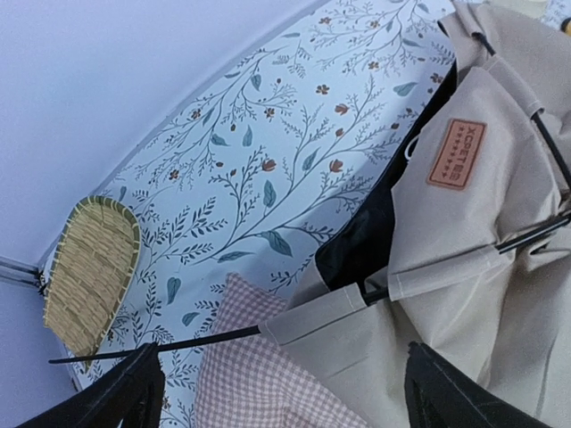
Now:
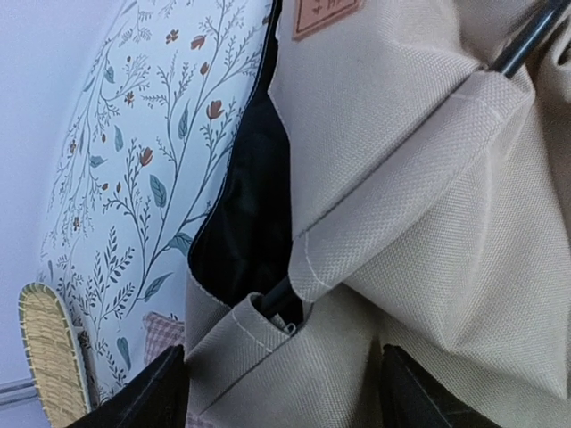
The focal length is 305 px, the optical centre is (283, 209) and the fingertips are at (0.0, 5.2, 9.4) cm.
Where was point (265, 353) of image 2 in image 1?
[352, 311]
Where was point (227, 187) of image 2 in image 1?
[347, 226]
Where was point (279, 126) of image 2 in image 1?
[391, 211]
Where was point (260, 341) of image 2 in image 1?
[352, 305]
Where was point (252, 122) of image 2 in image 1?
[376, 200]
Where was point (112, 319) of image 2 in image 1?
[175, 261]
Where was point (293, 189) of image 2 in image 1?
[394, 250]
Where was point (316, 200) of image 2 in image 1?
[407, 262]
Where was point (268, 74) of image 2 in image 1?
[391, 175]
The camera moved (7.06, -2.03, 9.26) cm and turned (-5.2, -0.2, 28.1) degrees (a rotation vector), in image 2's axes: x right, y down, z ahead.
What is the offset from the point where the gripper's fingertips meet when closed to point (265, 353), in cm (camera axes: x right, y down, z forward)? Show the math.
In image 1: (352, 311)
Lens distortion: too large to triangulate
Depth by eye ≈ 7.7 cm
Right of the camera ≈ -0.5 cm
Down from the camera ≈ 3.9 cm
Offset = (right, down, depth) − fingertips = (-0.5, 3.9, 7.7) − (0.0, 5.2, 9.4) = (-0.5, -1.3, -1.7) cm
Between the fingers? no
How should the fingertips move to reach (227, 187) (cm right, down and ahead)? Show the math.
In image 1: (347, 226)
Lens distortion: small
Without the rotation = (347, 226) rotated by (5.2, 0.2, -28.1) degrees = (342, 167)
Shift in x = 342 − 227 = 115 px
Pixels from centre = 342 − 283 = 59 px
Depth = (focal length × move right − pixels from centre × move ahead) ÷ shift = (305 × 7.06 − 59 × 9.26) ÷ 115 = (2153.3 − 546.34) ÷ 115 = 1606.96 ÷ 115 = 14.0 cm
Right of the camera = (x − centre x) × depth ÷ focal length = (227 − 283) × 14.0 ÷ 305 = -2.6 cm
Down from the camera = (y − centre y) × depth ÷ focal length = (187 − 209) × 14.0 ÷ 305 = -1.0 cm
Offset = (right, down, depth) − fingertips = (-2.6, -1.0, 14.0) − (0.0, 5.2, 9.4) = (-2.6, -6.2, 4.6) cm
Between the fingers? no
